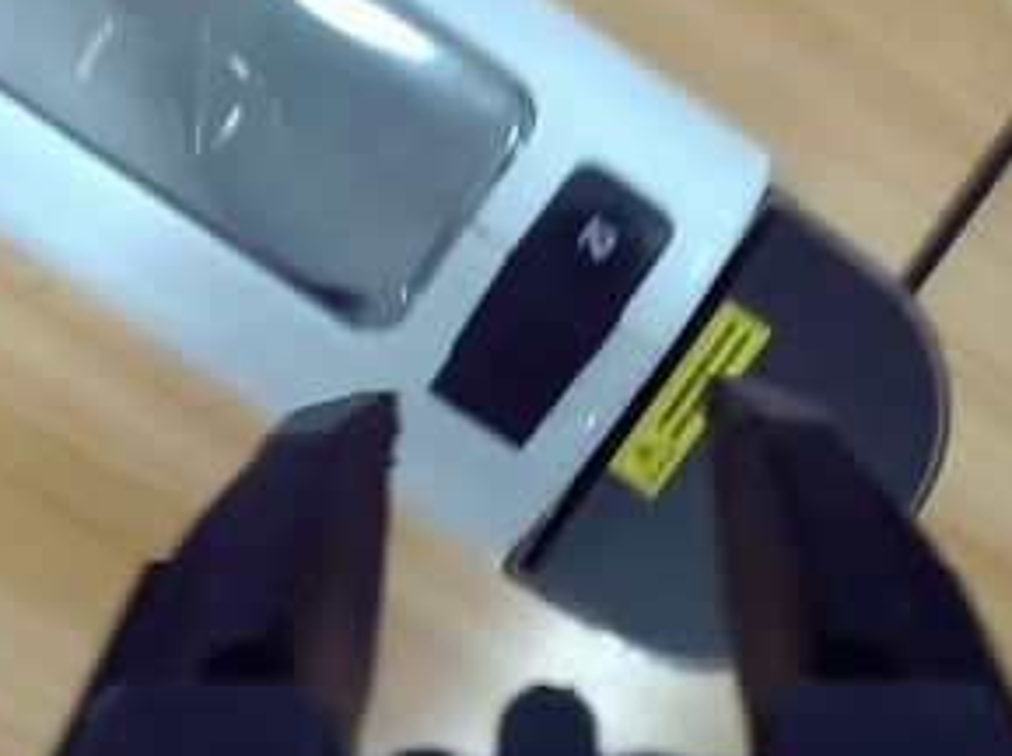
Width of the black button please. Report lengths in mm. 20
How long is the black button in reality? Report lengths in mm. 46
